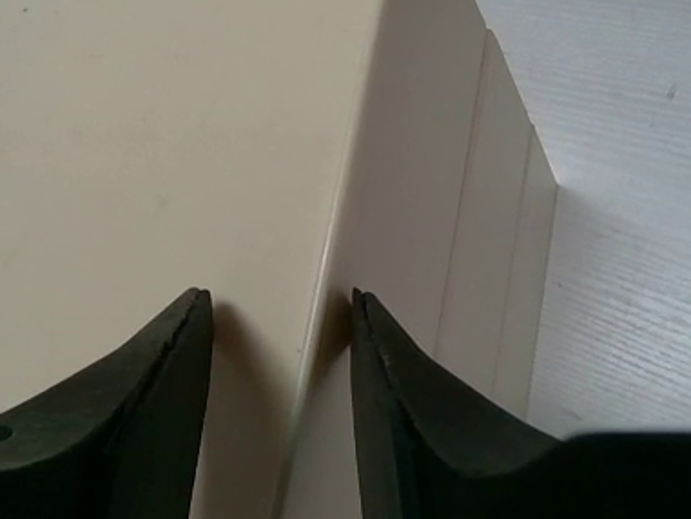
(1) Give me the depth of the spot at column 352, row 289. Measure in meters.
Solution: 0.148 meters
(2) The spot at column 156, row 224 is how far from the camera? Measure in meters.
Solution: 0.159 meters
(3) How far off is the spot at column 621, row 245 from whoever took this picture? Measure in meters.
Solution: 0.347 meters
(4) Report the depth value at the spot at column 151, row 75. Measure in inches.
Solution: 6.7 inches
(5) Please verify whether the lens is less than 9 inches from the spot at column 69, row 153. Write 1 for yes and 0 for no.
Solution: 1
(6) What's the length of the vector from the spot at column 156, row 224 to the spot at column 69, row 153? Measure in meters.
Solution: 0.036 meters
